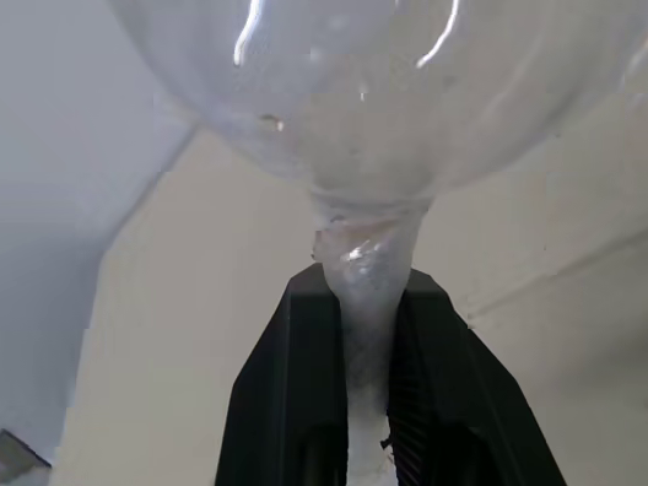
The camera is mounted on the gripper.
Given the point at (387, 370) and the point at (528, 257), return the one farther from the camera.
=> Between the point at (387, 370) and the point at (528, 257), the more distant from the lens is the point at (528, 257).
The point at (406, 354) — depth? No need to be exact.
=> The distance between the lens and the point at (406, 354) is 3 inches.
what depth is the point at (485, 320) at
No need to be exact.
=> The range from the camera to the point at (485, 320) is 8 inches.
